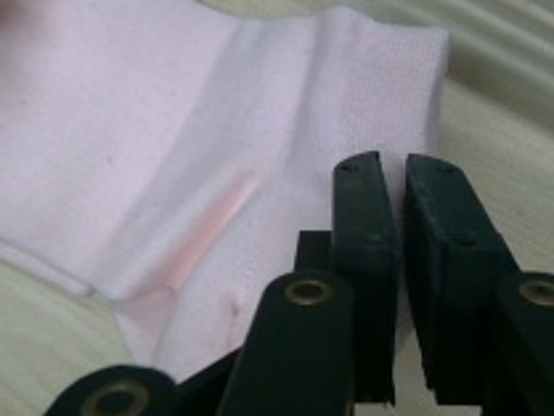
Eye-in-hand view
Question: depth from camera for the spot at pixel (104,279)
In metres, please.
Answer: approx. 0.152 metres

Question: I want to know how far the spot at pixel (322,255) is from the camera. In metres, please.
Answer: approx. 0.085 metres

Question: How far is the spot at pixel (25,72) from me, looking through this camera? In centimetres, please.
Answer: approx. 16.7 centimetres

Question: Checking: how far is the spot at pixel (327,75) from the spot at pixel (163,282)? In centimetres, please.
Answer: approx. 6.3 centimetres

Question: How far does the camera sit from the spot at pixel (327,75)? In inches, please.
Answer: approx. 5.1 inches

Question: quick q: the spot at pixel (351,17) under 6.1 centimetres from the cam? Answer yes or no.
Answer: no

